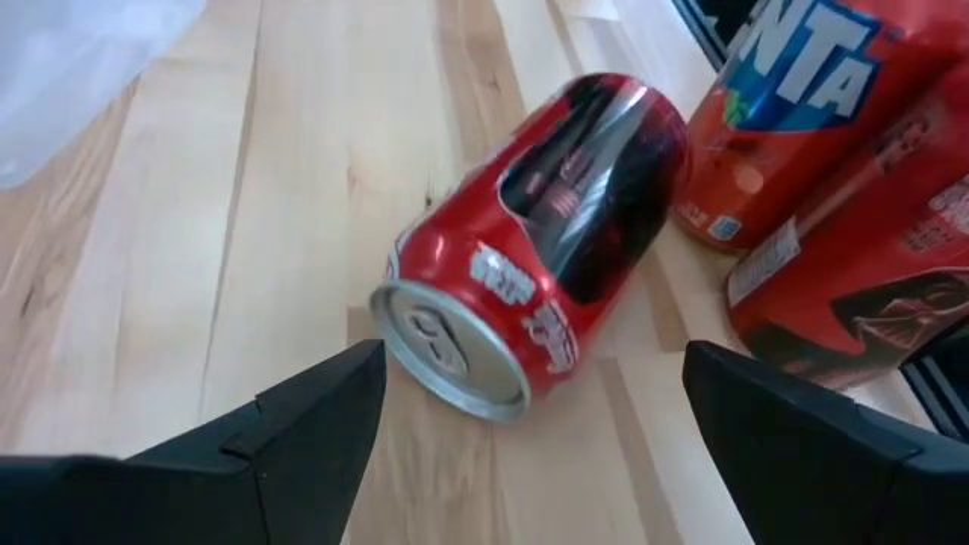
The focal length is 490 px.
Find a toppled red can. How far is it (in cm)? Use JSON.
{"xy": [533, 236], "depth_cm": 13.0}
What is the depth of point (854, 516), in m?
0.063
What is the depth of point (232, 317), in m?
0.165
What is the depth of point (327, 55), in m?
0.247
